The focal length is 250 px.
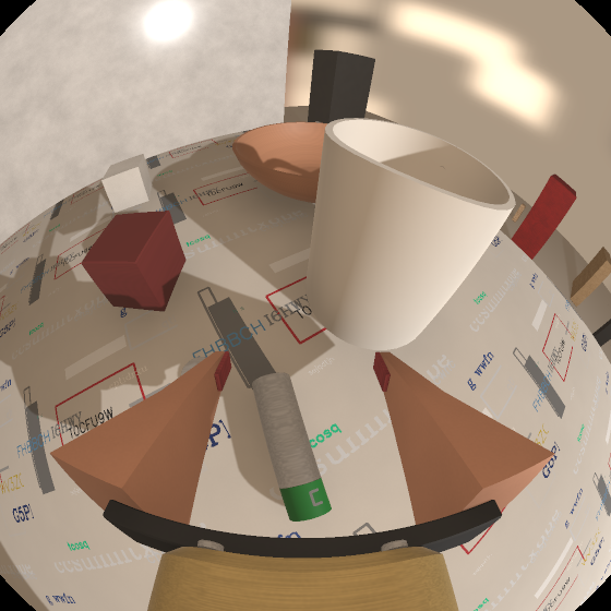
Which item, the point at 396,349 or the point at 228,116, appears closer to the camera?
the point at 396,349

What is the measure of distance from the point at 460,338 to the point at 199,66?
590 millimetres

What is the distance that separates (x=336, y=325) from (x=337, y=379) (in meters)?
0.028

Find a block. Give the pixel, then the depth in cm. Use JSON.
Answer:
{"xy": [136, 260], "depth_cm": 10.5}

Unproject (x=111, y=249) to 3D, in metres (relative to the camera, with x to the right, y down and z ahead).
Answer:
(-0.107, -0.031, 0.109)

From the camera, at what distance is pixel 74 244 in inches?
6.76

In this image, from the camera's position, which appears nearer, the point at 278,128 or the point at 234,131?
the point at 278,128

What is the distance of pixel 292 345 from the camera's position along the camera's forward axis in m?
0.136

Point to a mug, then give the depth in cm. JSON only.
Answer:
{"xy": [395, 229], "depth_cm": 7.5}

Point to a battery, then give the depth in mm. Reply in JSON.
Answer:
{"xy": [289, 447], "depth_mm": 89}

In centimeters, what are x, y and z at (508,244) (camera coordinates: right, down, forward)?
(23.7, -7.0, 22.2)

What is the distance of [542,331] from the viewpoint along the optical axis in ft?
0.509

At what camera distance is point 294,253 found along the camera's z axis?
17.6 cm

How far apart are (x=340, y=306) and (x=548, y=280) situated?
0.278 m

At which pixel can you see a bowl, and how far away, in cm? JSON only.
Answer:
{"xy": [285, 156], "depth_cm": 25.1}

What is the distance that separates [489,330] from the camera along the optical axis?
15.1 centimetres

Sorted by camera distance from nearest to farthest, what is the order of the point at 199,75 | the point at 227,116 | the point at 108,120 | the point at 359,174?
the point at 359,174
the point at 108,120
the point at 199,75
the point at 227,116

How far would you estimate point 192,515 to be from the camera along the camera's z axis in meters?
0.080

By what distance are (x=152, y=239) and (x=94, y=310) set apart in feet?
0.259

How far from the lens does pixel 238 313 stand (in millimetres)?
144

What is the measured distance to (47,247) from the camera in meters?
0.170
